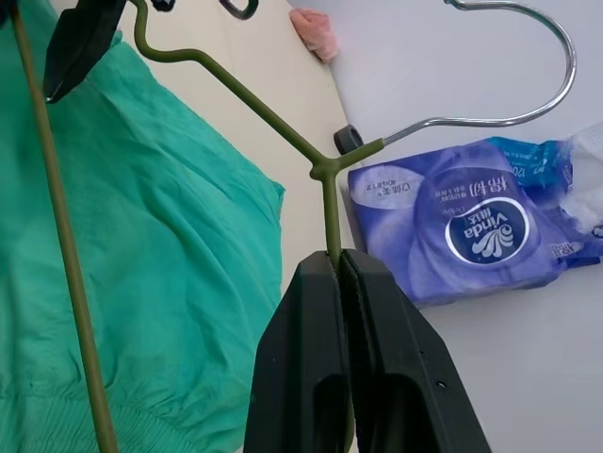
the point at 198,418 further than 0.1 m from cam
Yes
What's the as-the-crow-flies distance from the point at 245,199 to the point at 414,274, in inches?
9.9
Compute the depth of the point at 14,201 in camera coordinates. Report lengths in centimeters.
19.5
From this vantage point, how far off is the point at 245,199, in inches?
14.6
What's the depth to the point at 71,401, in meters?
0.182
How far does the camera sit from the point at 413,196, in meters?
0.519
